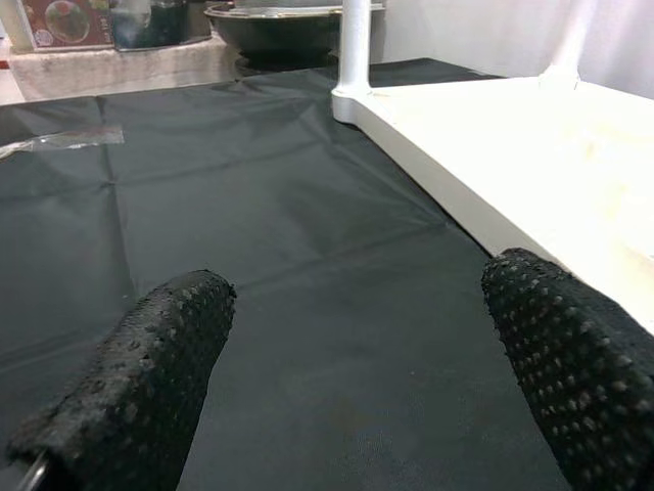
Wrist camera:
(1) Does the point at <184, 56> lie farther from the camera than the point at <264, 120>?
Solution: yes
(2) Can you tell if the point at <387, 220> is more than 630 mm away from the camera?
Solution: no
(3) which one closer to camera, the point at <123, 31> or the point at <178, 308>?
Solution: the point at <178, 308>
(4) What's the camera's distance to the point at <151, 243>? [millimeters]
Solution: 309 mm
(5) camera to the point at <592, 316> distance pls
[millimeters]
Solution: 68 mm
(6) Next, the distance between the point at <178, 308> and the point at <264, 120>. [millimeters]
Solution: 499 mm
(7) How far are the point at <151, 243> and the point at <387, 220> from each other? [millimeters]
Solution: 180 mm
